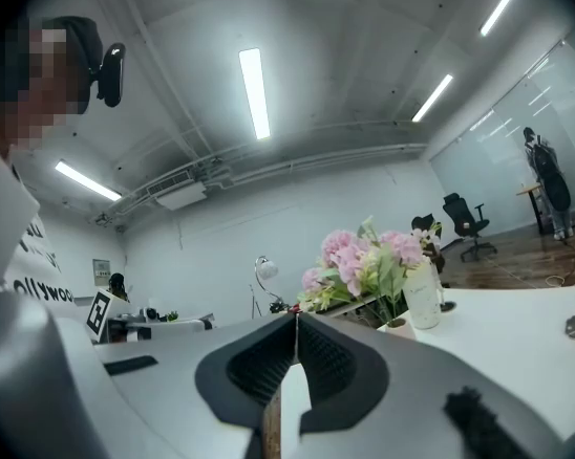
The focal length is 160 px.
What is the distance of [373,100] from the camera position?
266.2 centimetres

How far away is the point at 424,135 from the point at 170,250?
23.168 ft

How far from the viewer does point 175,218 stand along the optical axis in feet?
10.694

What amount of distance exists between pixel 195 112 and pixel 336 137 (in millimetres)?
2910

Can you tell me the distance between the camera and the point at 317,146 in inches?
128.37

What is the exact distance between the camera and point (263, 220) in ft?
10.398

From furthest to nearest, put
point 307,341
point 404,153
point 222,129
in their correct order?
point 404,153 → point 222,129 → point 307,341

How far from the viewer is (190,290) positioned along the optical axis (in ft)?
9.334

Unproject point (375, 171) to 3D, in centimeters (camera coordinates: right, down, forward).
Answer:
(212.1, -143.9, 342.8)

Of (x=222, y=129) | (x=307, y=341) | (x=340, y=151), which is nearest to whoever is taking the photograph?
(x=307, y=341)

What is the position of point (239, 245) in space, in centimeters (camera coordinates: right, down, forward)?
(-93.9, 31.7, 305.7)

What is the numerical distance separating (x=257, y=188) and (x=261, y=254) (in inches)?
55.95

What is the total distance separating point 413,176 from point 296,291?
13.553 ft

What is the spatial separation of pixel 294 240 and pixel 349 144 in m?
2.567

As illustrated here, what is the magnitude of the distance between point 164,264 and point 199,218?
1309mm

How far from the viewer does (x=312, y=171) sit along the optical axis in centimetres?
343.6

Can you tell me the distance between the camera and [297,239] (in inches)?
119.94

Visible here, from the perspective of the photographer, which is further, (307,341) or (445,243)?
(445,243)

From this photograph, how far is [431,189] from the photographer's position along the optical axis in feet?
10.666

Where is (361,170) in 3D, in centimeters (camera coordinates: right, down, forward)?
(175.1, -142.9, 343.5)

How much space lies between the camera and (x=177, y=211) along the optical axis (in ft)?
10.832

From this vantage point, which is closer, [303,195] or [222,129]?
[222,129]

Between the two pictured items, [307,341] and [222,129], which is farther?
[222,129]
